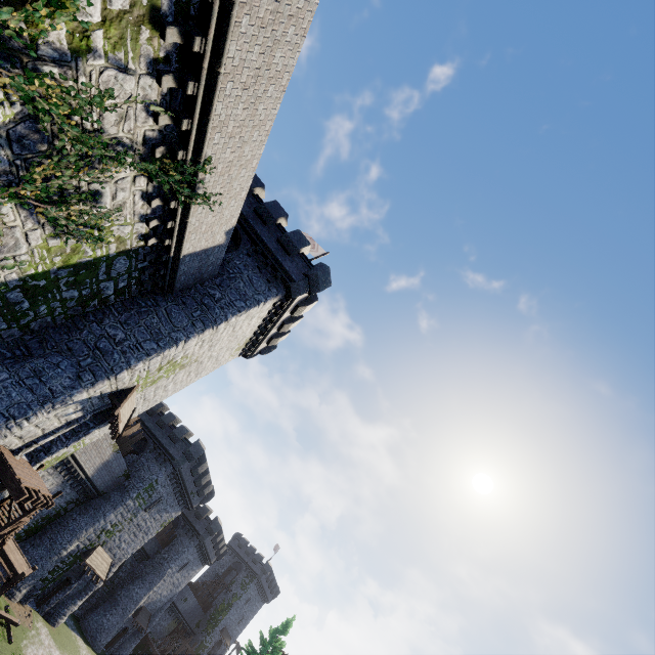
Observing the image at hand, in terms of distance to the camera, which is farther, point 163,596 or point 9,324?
point 163,596

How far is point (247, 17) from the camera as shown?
7.59 meters

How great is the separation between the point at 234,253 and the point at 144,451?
1084 inches

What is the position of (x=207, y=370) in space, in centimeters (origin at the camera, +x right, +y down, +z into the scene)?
(-874, 316, 2381)

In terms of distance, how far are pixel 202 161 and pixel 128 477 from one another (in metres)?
33.8

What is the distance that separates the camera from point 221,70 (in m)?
8.17

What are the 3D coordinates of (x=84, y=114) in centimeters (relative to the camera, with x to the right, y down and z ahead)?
(-530, -465, 714)

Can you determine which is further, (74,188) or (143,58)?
(74,188)

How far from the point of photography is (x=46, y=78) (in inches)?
247

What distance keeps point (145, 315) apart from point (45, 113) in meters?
9.70

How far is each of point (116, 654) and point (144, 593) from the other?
957 cm

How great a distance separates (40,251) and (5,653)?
2750cm

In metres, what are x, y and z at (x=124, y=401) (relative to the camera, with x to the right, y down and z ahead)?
(-9.36, 3.42, 15.09)

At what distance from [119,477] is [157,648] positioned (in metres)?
37.6

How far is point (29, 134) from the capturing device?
7.18m

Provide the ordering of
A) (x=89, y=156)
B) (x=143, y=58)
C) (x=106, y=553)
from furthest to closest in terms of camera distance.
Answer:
1. (x=106, y=553)
2. (x=89, y=156)
3. (x=143, y=58)

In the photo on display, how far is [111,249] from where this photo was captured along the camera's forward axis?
461 inches

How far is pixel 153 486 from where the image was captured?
33.2 m

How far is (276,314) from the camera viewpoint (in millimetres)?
21750

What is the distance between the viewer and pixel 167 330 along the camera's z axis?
1529cm

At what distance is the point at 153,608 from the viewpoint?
45.2 meters

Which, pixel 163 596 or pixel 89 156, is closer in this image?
pixel 89 156

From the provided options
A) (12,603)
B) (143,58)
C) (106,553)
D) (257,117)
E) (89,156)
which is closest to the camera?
(143,58)
